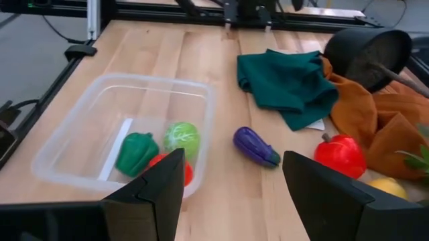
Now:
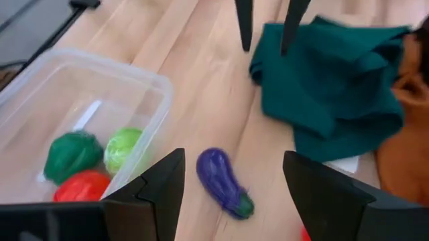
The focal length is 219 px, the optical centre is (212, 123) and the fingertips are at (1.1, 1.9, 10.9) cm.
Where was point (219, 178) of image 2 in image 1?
[254, 143]
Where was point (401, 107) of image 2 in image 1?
[335, 85]
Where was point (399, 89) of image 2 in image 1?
[327, 80]
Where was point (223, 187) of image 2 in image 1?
[259, 148]
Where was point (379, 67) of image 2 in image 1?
[316, 68]
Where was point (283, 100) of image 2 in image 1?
[269, 96]
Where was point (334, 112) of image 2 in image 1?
[300, 98]
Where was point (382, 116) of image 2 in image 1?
[328, 92]
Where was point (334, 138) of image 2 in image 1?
[306, 112]
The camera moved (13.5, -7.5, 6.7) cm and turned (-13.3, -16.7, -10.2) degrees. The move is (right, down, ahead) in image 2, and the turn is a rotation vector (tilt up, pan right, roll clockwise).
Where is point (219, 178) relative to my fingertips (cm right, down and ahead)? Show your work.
Same point in image 1: (254, 143)
Lens distortion: small
Corrected for the turn = (254, 143) rotated by (13.3, 16.7, 10.2) degrees = (326, 105)
Shift in x = 326 − 219 = 107 px
Pixels from centre = 326 − 212 = 114 px
Depth = (focal length × move right − pixels from centre × move ahead) ÷ shift = (219 × 13.5 − 114 × 6.7) ÷ 107 = (2956.5 − 763.8) ÷ 107 = 2192.7 ÷ 107 = 20.5 cm
Right of the camera = (x − centre x) × depth ÷ focal length = (219 − 212) × 20.5 ÷ 219 = 0.7 cm
Down from the camera = (y − centre y) × depth ÷ focal length = (178 − 123) × 20.5 ÷ 219 = 5.1 cm
Offset = (right, down, depth) − fingertips = (0.7, 5.1, 20.5) − (1.1, 1.9, 10.9) = (-0.4, 3.2, 9.6) cm
Between the fingers? no
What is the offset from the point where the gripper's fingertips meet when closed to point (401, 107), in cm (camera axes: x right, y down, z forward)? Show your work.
Same point in image 1: (335, 85)
Lens distortion: small
Corrected for the turn = (335, 85) rotated by (13.3, 16.7, 10.2) degrees = (466, 49)
Shift in x = 466 − 401 = 65 px
Pixels from centre = 466 − 212 = 254 px
Depth = (focal length × move right − pixels from centre × move ahead) ÷ shift = (219 × 13.5 − 254 × 6.7) ÷ 65 = (2956.5 − 1701.8) ÷ 65 = 1254.7 ÷ 65 = 19.3 cm
Right of the camera ≈ 16.9 cm
Down from the camera ≈ -1.4 cm
Offset = (right, down, depth) − fingertips = (16.9, -1.4, 19.3) − (1.1, 1.9, 10.9) = (15.8, -3.3, 8.4) cm
Between the fingers? no
